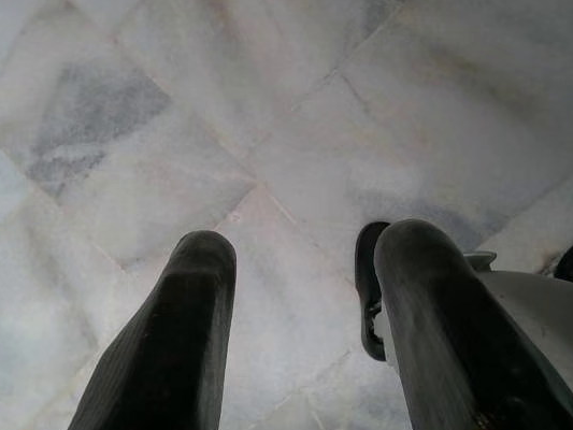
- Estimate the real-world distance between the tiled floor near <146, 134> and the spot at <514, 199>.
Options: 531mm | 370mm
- 531mm
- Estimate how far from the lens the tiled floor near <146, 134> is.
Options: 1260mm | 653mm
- 653mm
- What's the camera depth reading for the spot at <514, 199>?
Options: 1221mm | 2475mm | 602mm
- 602mm
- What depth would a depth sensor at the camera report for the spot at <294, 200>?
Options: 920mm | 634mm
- 634mm
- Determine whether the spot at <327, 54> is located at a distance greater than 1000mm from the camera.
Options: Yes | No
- No
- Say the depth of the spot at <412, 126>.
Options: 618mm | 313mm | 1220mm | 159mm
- 618mm
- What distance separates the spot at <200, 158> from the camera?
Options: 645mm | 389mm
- 645mm
